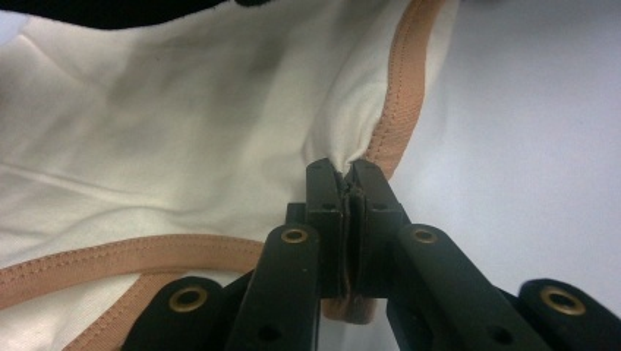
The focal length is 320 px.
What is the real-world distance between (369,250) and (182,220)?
7.3 cm

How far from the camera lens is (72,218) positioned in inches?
4.80

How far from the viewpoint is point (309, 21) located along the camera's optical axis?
15.6 centimetres

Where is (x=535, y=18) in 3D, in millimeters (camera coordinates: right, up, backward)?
(100, 70, -141)

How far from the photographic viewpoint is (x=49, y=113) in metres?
0.158

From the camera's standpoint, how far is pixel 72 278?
4.20 inches

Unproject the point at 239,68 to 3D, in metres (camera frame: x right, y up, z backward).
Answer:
(-0.035, 0.053, -0.157)

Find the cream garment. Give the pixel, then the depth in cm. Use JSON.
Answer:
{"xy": [182, 125], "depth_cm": 14.8}

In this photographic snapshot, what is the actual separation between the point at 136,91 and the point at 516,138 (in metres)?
0.172

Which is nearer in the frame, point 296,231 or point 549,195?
point 296,231

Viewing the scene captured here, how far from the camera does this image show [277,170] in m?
0.123

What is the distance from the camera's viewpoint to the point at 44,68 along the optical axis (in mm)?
172

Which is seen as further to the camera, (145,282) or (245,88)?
(245,88)

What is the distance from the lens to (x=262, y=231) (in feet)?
0.355

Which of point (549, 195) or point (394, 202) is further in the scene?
point (549, 195)

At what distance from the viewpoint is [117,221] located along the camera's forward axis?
11.9 cm

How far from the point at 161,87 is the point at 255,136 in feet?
0.206
